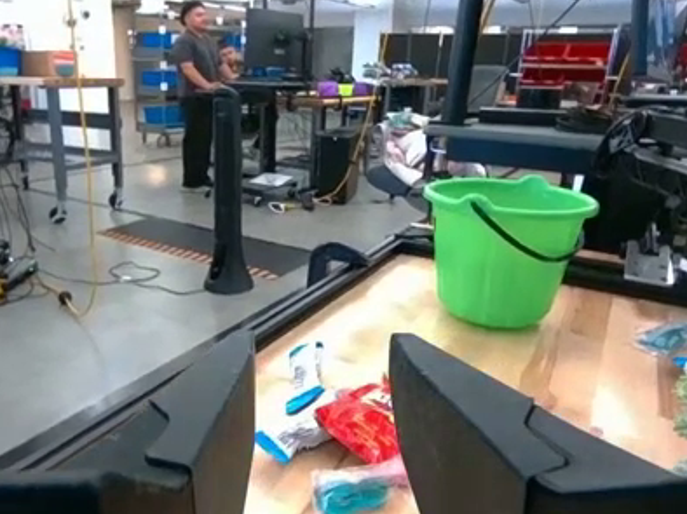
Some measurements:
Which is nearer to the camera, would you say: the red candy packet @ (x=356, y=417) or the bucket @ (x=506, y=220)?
The red candy packet.

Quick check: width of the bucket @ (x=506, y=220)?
5.2 inches.

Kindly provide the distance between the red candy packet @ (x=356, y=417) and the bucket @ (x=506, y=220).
9.6 inches.

